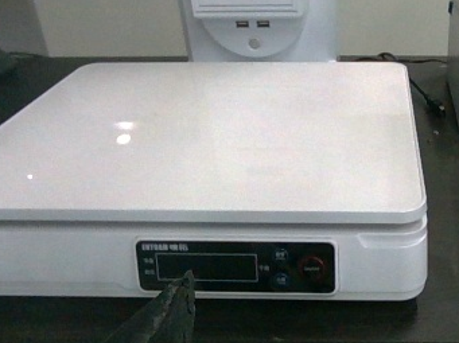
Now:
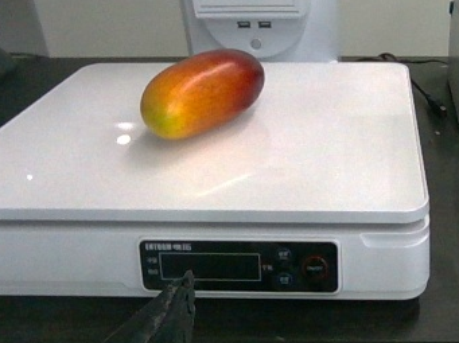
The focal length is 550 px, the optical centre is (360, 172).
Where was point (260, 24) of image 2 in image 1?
[258, 24]
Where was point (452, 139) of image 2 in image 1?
[451, 139]
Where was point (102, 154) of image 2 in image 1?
[101, 153]
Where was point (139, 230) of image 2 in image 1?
[136, 231]
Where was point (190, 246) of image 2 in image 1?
[186, 247]
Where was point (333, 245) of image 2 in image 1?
[330, 245]
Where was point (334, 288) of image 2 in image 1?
[331, 289]
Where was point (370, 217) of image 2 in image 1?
[368, 217]
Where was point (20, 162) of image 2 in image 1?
[18, 162]
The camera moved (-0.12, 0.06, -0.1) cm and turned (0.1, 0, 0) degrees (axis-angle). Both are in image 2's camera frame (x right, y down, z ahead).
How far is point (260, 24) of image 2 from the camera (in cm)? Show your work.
In image 1: (258, 24)
Lens distortion: small
Corrected for the turn = (258, 24) rotated by (-0.1, 0, 0) degrees = (258, 25)
Parallax in x = 258 - 260 = -2 px, too small to triangulate
Estimated depth ≈ 63.8 cm
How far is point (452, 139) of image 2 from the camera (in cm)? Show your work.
In image 1: (451, 139)
Lens distortion: small
Corrected for the turn = (451, 139) rotated by (-0.1, 0, 0) degrees = (451, 140)
Parallax in x = 451 - 452 = -1 px, too small to triangulate
Estimated depth ≈ 62.6 cm
